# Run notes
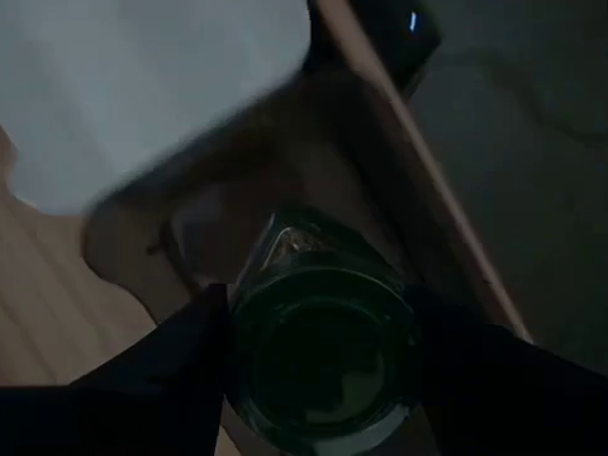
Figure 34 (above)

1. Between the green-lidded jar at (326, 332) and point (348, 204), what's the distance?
Looks like 170mm.
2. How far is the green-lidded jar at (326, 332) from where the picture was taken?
Roughly 87mm from the viewpoint.
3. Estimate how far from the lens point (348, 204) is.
Somewhere near 252mm.
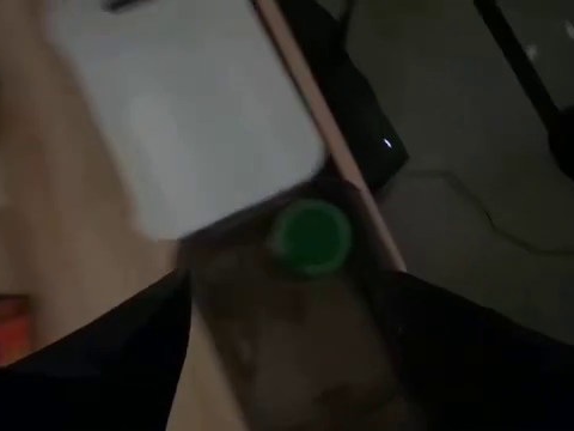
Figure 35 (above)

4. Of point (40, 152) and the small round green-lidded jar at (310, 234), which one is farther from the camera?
Point (40, 152).
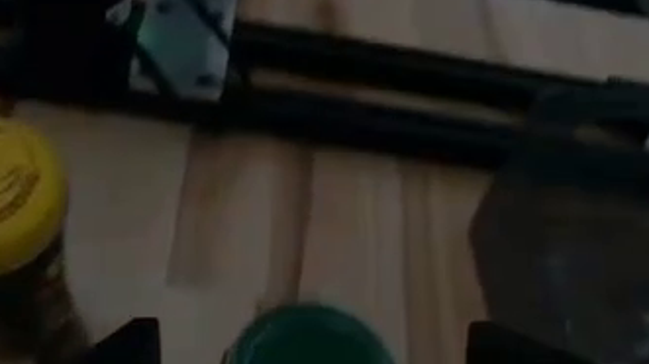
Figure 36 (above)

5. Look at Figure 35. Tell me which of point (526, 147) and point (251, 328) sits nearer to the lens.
Point (251, 328) is nearer the lens.
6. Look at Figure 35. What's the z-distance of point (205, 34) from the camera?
About 347mm from the camera.
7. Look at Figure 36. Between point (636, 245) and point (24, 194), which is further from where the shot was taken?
point (636, 245)
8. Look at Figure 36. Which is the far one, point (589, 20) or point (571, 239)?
Point (589, 20).
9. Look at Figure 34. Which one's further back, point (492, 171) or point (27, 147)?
My answer is point (492, 171).
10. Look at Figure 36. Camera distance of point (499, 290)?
Around 321mm.
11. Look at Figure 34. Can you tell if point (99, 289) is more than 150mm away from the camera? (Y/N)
Y.
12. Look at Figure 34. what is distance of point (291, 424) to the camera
It's 87mm away.
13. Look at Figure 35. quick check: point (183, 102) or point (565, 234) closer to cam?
Closer: point (183, 102)
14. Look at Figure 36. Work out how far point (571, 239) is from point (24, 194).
They're about 288mm apart.
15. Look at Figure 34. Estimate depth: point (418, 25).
Roughly 611mm from the viewpoint.
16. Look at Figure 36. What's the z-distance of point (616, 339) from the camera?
Point (616, 339) sits about 319mm away.
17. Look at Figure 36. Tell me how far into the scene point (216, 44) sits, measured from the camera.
Somewhere near 359mm.
